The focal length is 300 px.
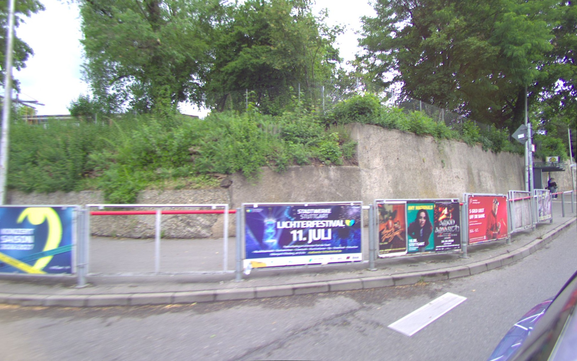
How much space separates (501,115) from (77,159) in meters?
36.7

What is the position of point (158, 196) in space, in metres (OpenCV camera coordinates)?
(-3.26, 0.47, 7.70)

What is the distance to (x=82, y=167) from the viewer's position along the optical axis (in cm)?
873

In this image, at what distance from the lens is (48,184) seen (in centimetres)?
926

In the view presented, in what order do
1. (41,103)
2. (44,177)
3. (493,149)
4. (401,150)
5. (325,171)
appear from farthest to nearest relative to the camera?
(41,103)
(493,149)
(401,150)
(44,177)
(325,171)

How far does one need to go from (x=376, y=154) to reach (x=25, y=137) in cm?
1333

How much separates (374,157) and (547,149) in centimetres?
3360

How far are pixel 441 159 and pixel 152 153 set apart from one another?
11807 mm

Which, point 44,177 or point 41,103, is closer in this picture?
point 44,177

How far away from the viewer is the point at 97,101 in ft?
53.3

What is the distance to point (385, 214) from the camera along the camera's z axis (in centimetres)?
475

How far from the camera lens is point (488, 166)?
1785 centimetres

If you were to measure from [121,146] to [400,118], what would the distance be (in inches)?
397

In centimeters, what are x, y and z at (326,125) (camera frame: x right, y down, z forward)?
(136, -162, 980)

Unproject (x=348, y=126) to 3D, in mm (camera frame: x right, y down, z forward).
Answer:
(2215, -1702, 10371)

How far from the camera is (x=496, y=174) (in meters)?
18.5

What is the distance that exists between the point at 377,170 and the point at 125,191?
7.75m

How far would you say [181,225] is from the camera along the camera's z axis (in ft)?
24.6

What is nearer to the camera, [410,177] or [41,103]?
[410,177]

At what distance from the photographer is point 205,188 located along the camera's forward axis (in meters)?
7.70

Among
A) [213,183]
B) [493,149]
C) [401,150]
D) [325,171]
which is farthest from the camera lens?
[493,149]

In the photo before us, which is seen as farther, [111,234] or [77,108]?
[77,108]

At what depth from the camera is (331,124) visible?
430 inches
